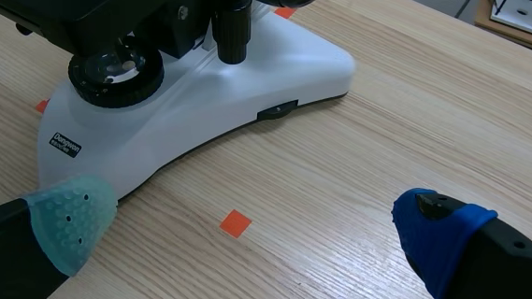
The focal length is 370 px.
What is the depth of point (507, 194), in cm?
33.8
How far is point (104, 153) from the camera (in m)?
0.255
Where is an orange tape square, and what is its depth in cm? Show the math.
Pixel: (236, 222)
Edges: (229, 233), (242, 214)
Apparent span = √((242 − 229)² + (233 − 214)²) = 23 px
Real span ≈ 1.9 cm
Depth = focal length × real span ÷ apparent span = 370 × 1.9 ÷ 23 = 30.6 cm
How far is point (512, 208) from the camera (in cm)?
33.1
